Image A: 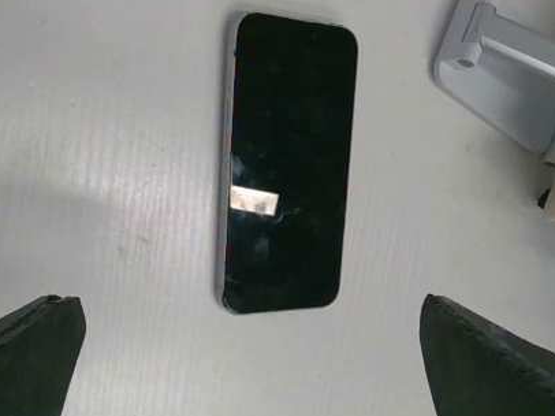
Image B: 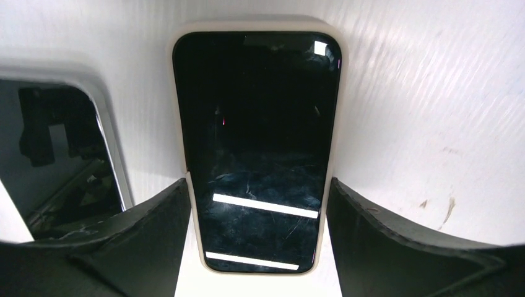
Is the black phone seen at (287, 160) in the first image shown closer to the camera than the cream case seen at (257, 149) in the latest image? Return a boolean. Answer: False
